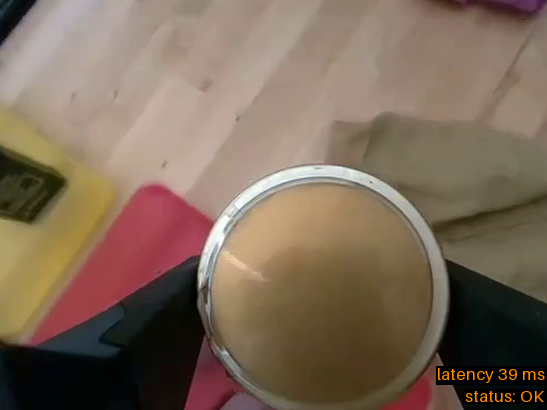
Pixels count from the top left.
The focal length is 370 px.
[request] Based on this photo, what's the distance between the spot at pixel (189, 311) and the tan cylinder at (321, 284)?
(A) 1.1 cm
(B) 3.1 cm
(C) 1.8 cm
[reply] (B)
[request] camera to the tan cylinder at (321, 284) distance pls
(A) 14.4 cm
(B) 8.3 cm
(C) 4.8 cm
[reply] (B)
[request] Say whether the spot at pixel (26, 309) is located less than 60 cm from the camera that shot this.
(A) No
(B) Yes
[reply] (B)
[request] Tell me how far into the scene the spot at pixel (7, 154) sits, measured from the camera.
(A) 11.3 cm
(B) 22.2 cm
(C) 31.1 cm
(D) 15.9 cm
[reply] (C)
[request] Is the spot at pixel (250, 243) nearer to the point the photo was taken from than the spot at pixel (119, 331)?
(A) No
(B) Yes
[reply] (A)
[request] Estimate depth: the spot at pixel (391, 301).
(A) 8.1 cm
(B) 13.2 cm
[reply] (A)
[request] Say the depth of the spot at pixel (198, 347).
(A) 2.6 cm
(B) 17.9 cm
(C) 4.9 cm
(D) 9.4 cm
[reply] (D)
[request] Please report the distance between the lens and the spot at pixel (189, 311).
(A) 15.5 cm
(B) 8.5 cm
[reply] (B)
